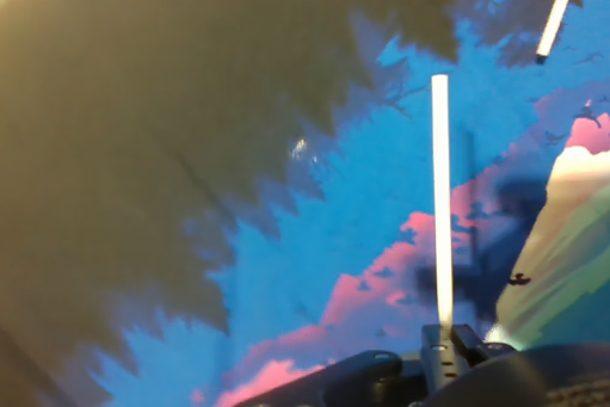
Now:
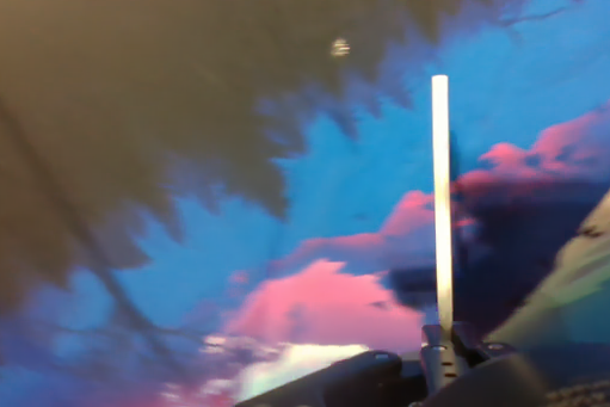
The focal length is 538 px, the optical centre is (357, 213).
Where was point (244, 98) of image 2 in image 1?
[165, 225]
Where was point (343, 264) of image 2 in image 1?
[294, 359]
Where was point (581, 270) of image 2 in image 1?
[526, 314]
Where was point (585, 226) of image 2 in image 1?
[517, 271]
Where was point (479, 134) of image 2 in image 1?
[392, 207]
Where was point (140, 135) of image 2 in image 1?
[77, 281]
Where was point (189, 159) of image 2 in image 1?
[127, 292]
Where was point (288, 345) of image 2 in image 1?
out of view
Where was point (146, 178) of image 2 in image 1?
[92, 319]
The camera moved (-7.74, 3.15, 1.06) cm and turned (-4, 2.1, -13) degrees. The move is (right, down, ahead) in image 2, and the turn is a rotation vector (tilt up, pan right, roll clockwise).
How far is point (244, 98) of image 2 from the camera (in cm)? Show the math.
Same point in image 1: (165, 225)
Lens distortion: small
Without the rotation = (165, 225) rotated by (4, -2.1, 13) degrees = (148, 141)
Disparity in x = 148 - 244 = -96 px
Pixels from centre = 148 - 357 = -209 px
Depth = (focal length * move right - pixels from centre * move ahead) / disparity = (538 * (-7.74) - (-209) * 1.06) / (-96) = (-4164.12 - (-221.54)) / (-96) = -3942.58 / (-96) = 41.1 cm
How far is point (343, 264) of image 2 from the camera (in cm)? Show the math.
Same point in image 1: (294, 359)
Lens distortion: small
Without the rotation = (294, 359) rotated by (4, -2.1, 13) degrees = (248, 301)
Disparity in x = 248 - 343 = -95 px
Pixels from centre = 248 - 357 = -109 px
Depth = (focal length * move right - pixels from centre * move ahead) / disparity = (538 * (-7.74) - (-109) * 1.06) / (-95) = (-4164.12 - (-115.54)) / (-95) = -4048.58 / (-95) = 42.6 cm
